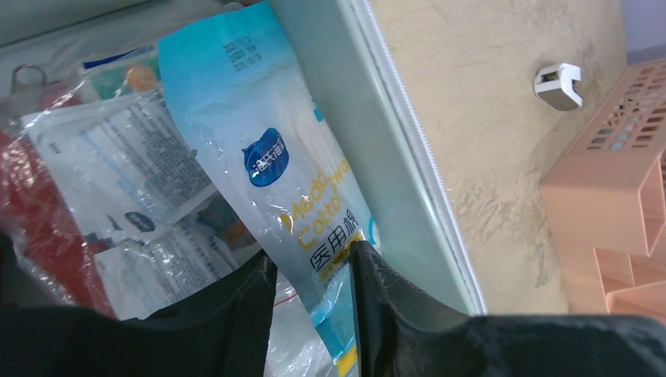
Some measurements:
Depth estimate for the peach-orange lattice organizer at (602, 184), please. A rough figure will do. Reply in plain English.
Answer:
About 33 centimetres.
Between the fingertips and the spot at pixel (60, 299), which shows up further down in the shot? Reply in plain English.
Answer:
In the shot, the spot at pixel (60, 299) appears further down.
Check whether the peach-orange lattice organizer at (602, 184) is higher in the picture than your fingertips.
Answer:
Yes.
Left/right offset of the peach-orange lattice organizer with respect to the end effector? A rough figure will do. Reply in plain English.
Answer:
Estimate: 27 centimetres to the right.
